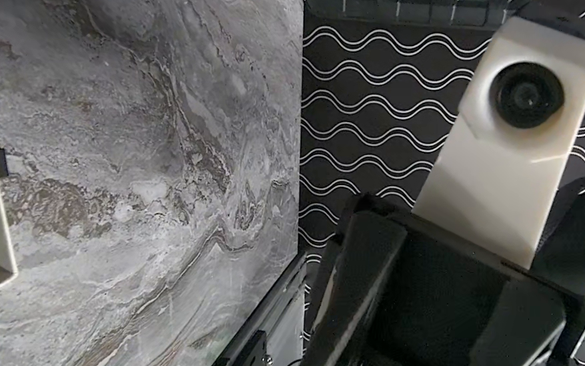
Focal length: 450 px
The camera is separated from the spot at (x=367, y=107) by 648 millimeters.
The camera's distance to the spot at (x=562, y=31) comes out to 156 millimeters.
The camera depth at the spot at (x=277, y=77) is 537 millimeters.
